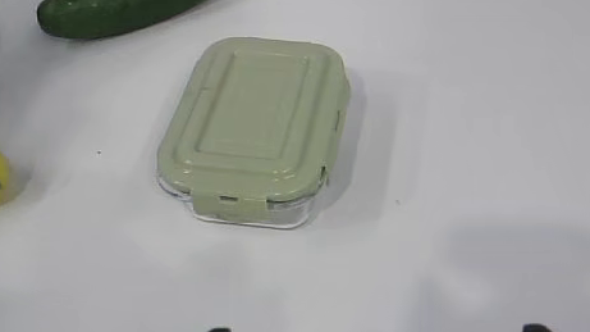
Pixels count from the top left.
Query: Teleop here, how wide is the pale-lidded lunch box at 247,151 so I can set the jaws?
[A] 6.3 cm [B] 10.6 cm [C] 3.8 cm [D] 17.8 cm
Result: B
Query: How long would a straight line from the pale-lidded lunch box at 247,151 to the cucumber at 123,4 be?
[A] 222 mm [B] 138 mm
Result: A
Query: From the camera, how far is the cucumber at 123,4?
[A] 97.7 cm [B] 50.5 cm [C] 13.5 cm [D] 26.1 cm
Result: B
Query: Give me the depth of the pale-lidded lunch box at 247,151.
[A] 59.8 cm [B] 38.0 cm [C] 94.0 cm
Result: B
